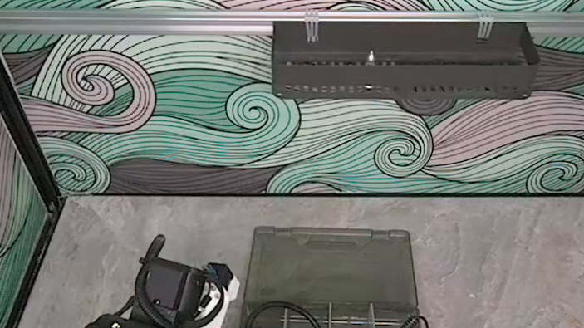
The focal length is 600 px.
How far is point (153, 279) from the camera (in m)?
0.645
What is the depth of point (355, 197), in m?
1.243
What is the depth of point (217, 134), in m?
1.176
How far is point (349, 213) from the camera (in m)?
1.216
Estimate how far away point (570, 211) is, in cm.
122.3
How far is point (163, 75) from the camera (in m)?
1.065
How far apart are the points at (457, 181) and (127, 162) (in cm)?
66.7
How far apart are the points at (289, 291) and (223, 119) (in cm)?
34.9
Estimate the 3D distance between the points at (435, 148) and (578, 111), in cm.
26.9
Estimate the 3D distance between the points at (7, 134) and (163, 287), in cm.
66.7
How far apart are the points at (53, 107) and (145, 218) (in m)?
0.265
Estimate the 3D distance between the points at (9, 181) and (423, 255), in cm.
78.5
